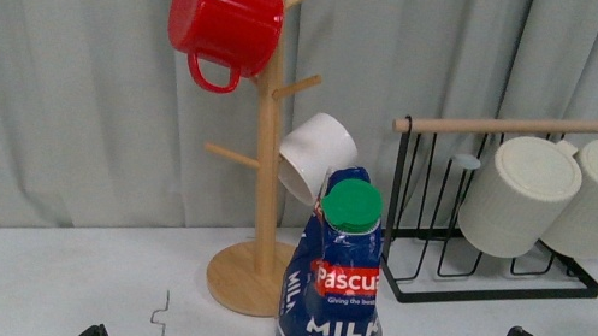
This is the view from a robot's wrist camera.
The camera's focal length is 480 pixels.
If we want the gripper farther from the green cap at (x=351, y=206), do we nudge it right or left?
left

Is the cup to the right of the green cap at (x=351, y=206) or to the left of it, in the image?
left

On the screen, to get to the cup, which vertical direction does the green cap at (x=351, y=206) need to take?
up

